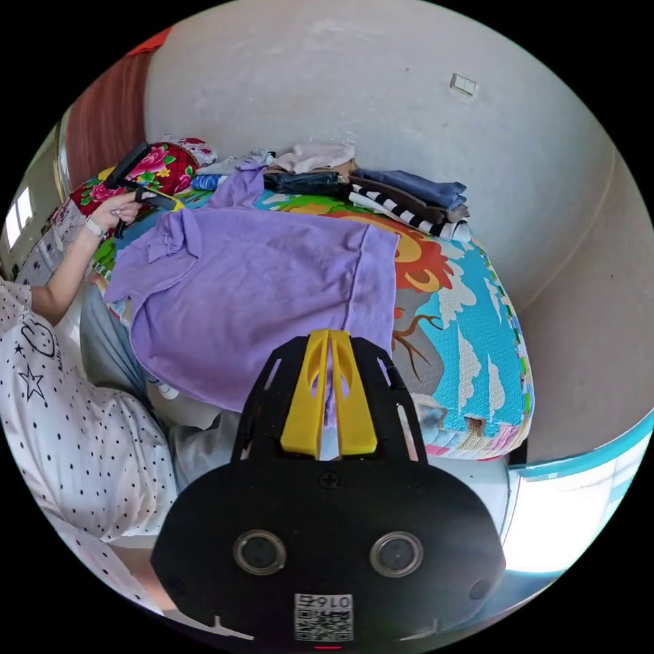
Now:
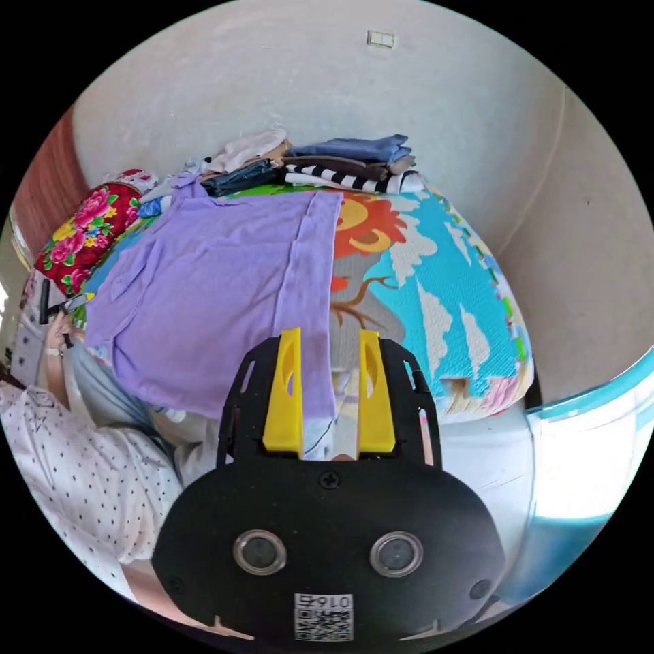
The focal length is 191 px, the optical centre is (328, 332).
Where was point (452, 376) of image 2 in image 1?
[473, 415]
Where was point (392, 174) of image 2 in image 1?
[448, 220]
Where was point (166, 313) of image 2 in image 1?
[216, 291]
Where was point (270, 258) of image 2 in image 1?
[335, 271]
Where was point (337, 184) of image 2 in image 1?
[395, 216]
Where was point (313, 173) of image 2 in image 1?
[376, 199]
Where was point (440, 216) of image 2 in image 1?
[481, 270]
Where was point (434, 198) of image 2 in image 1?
[477, 251]
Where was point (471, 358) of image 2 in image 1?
[490, 403]
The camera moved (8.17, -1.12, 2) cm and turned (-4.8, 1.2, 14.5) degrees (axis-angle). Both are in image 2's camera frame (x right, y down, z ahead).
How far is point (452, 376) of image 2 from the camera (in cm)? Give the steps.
Match in image 1: (473, 415)
Lens distortion: too large to triangulate
Depth by eye ≈ 24.2 cm
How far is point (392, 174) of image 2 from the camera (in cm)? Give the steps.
Match in image 1: (448, 220)
Lens distortion: too large to triangulate
Depth by eye ≈ 47.9 cm
